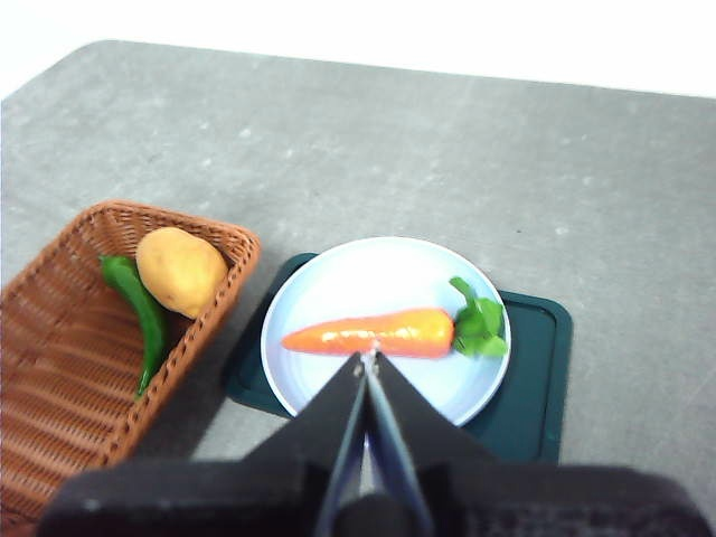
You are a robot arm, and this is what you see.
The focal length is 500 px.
Input: camera to the blue plate at pixel (337, 269) longer than camera to the black tray at pixel (538, 369)?
Output: yes
Input: Estimate depth: pixel (479, 66). Reply in plain English.
Output: The picture puts pixel (479, 66) at a depth of 27.2 inches.
Input: In the actual world, the blue plate at pixel (337, 269) is how far from the wicker basket at pixel (67, 358)? Reply in plain English.
Output: Going straight from the blue plate at pixel (337, 269) to the wicker basket at pixel (67, 358) covers 9.6 inches.
Input: distance from camera to the carrot at pixel (375, 335)? Reply in plain English.
Output: The carrot at pixel (375, 335) is at a depth of 15.4 inches.
Input: Depth reading at the wicker basket at pixel (67, 358)? Reply in plain English.
Output: The wicker basket at pixel (67, 358) lies at roughly 17.2 inches from the camera.
